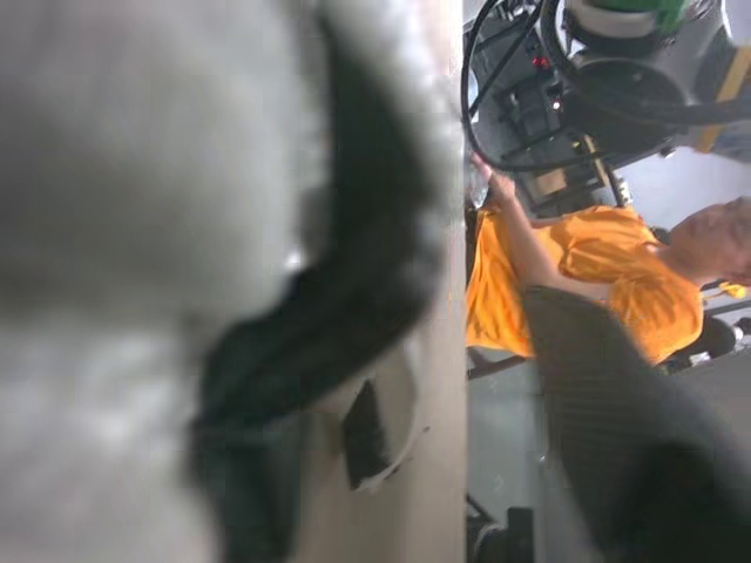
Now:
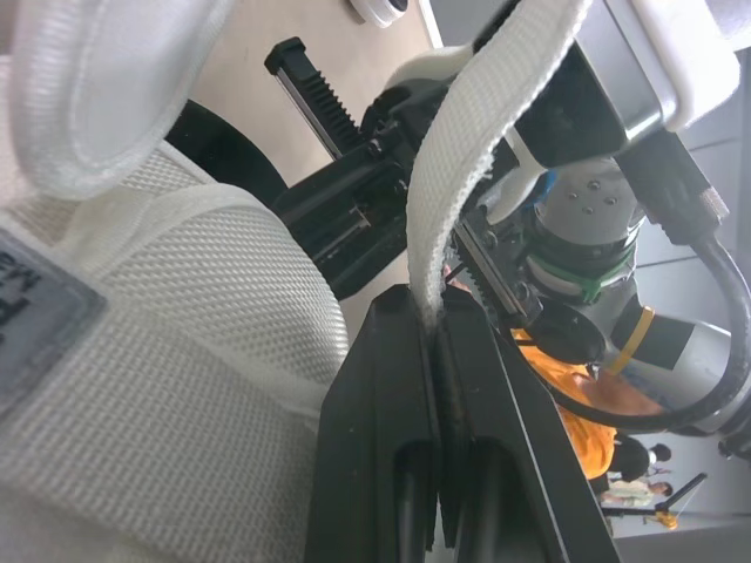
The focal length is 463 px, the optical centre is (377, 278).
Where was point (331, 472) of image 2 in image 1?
on the gripper
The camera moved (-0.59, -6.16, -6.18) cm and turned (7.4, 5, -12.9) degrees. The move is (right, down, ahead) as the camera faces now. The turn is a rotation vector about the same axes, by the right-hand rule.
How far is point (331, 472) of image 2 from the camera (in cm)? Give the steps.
In image 1: it moves with the camera, so can't triangulate
Depth by eye ≈ 5.5 cm
